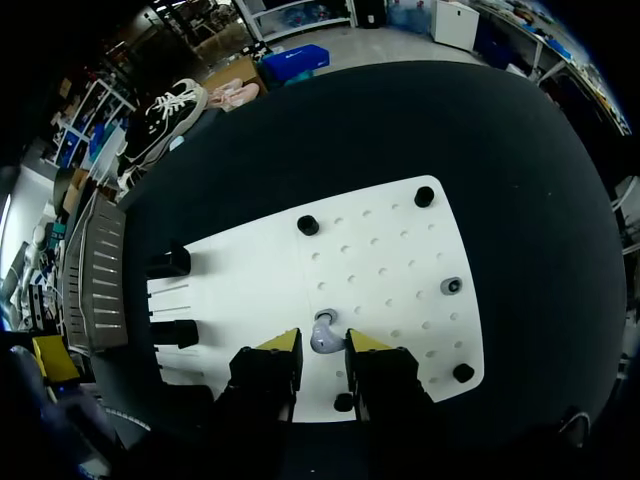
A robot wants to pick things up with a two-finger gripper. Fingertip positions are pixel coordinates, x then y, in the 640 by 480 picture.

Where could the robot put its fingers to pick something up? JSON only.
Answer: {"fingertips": [[304, 337], [360, 314]]}

